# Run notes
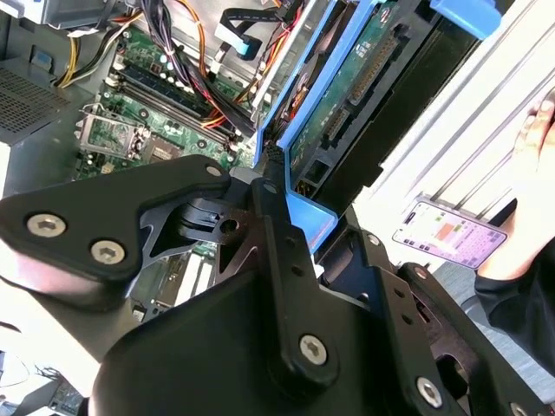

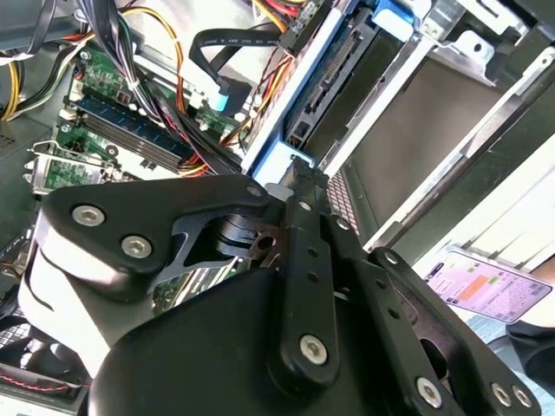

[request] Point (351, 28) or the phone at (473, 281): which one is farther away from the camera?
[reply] The phone at (473, 281)
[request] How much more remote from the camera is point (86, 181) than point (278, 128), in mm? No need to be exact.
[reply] 169 millimeters
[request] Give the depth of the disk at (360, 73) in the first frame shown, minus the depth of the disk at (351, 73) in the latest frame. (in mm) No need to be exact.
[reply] -38 millimeters
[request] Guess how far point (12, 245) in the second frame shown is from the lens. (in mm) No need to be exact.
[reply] 363 millimeters
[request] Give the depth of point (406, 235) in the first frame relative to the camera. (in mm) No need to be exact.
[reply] 501 millimeters
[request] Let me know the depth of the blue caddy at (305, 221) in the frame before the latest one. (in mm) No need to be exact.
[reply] 130 millimeters
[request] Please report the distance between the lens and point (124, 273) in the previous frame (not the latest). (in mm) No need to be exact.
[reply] 64 millimeters
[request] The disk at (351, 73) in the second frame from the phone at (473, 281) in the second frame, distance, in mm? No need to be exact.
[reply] 361 millimeters
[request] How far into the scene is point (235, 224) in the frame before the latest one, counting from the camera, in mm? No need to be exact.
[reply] 109 millimeters
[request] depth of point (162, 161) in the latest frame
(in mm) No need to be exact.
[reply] 320 millimeters
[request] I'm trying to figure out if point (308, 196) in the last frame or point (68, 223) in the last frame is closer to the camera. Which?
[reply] Point (68, 223) in the last frame
